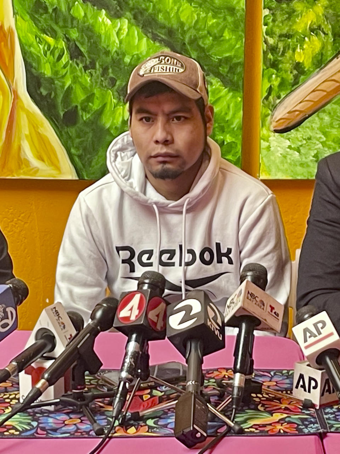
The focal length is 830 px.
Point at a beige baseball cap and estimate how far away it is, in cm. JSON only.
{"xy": [170, 75], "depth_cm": 186.2}
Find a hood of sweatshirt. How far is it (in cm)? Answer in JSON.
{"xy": [137, 177], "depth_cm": 194.8}
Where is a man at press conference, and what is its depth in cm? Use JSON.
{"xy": [169, 203], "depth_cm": 191.3}
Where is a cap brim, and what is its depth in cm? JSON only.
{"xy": [170, 84], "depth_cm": 183.8}
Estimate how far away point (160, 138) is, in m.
1.866
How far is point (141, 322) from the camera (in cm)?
121.4
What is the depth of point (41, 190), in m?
2.397
